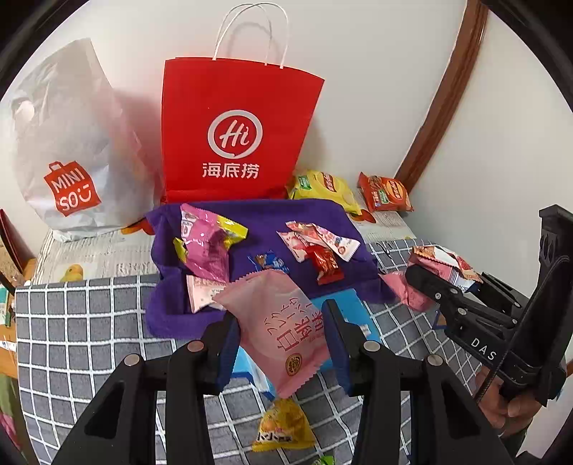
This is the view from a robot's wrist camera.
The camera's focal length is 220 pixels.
Q: The yellow snack at (282, 428) and the red candy at (328, 266): which one is nearer to the camera?
A: the yellow snack
Q: Judging from the image, how far is the pale pink snack packet at (279, 322) from the red paper bag at (236, 136)?
A: 29.2 centimeters
Q: How far does the blue candy at (269, 263) lie from the point of view of this shot?
A: 32.1 centimeters
Q: camera to the purple towel at (265, 215) distance pls
A: 40.2 centimeters
